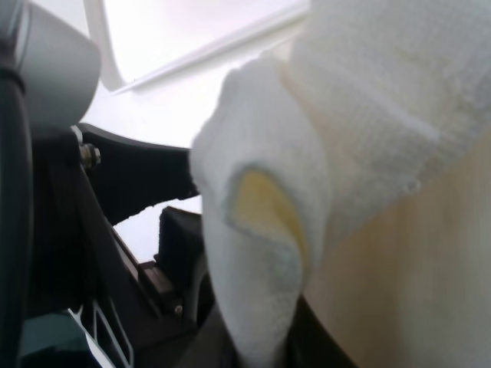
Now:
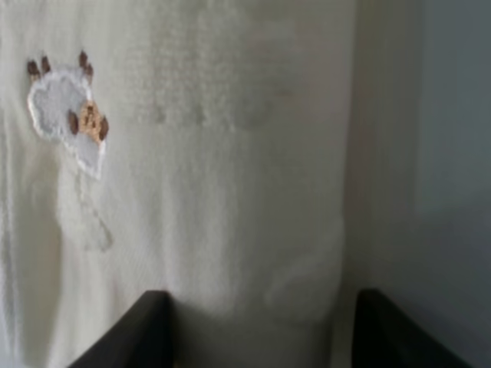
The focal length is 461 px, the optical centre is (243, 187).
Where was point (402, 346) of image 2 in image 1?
on the gripper
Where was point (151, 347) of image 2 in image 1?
on the gripper
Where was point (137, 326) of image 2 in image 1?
on the gripper
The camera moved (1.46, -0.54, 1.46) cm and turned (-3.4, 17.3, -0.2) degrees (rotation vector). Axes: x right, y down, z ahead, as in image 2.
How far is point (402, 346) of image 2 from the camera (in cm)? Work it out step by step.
Match in image 1: it moves with the camera, so can't triangulate
Depth by eye ≈ 8.8 cm
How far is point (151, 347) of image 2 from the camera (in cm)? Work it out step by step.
Match in image 1: it moves with the camera, so can't triangulate
Depth by eye ≈ 9.9 cm
